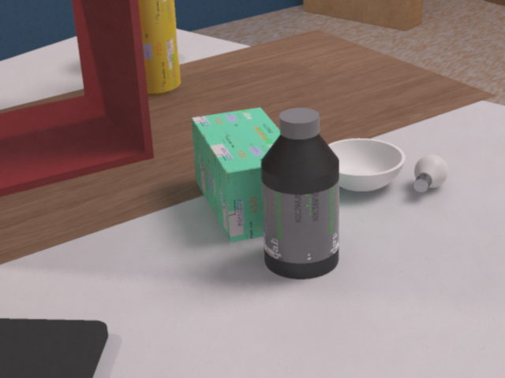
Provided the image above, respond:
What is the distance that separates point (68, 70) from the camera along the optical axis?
1147 mm

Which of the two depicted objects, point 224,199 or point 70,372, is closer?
point 70,372

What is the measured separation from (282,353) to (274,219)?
0.112 metres

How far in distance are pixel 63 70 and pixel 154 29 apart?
0.643 feet

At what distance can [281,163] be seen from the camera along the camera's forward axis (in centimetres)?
65.4

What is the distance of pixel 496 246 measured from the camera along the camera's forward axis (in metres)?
0.721

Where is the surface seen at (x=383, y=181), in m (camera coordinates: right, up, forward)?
(0.118, 0.007, 0.794)

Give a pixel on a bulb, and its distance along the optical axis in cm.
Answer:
(429, 172), 79.5 cm

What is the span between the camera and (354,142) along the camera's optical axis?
853mm

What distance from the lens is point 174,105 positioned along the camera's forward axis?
3.358 ft

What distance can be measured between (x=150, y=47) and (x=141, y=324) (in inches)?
18.02

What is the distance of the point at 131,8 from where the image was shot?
82.1cm

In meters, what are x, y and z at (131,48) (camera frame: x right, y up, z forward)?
(-0.117, 0.136, 0.847)

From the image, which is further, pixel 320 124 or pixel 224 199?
pixel 320 124

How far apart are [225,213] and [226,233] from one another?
2.0 cm

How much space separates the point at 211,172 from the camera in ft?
2.523

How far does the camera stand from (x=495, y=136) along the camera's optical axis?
91.3cm

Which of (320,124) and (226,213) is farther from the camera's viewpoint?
(320,124)

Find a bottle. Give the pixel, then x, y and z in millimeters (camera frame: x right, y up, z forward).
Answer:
(301, 199), at (36, -8, 656)
